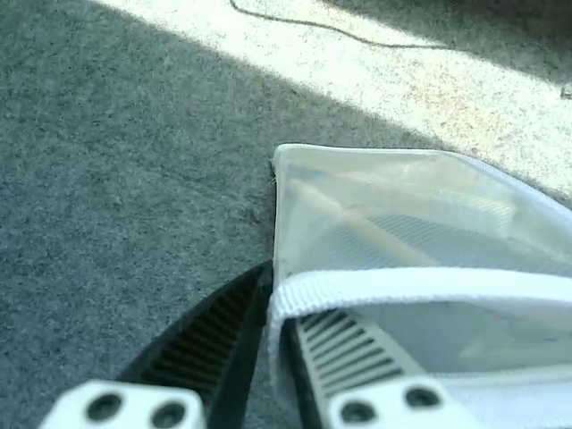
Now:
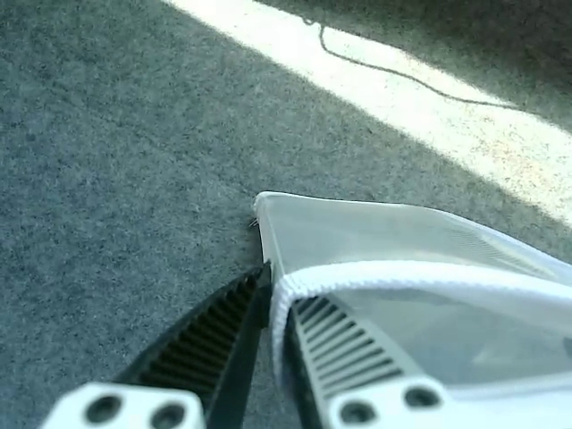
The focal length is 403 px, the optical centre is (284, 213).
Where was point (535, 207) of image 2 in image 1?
[474, 150]
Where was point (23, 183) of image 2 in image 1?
out of view
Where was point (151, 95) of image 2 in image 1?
[51, 83]
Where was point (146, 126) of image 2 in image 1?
[49, 118]
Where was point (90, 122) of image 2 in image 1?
out of view
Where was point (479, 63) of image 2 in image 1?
[402, 3]
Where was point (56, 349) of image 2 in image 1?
out of view
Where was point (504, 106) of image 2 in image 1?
[432, 47]
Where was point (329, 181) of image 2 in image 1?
[256, 152]
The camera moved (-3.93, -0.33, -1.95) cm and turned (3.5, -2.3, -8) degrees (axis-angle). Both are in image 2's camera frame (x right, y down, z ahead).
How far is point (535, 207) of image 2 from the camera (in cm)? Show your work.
Same point in image 1: (474, 150)
Lens distortion: small
Corrected for the turn = (474, 150) rotated by (-3.5, 2.3, 8) degrees = (498, 202)
Disparity in x = 498 - 535 = -37 px
Pixels from centre = 498 - 284 = 214 px
Depth = (focal length * move right - pixels from centre * move ahead) / disparity = (403 * (-3.93) - 214 * (-1.95)) / (-37) = (-1583.79 - (-417.3)) / (-37) = -1166.49 / (-37) = 31.5 cm
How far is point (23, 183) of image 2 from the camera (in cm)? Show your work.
Same point in image 1: out of view, so can't triangulate
Estimated depth: about 32.6 cm
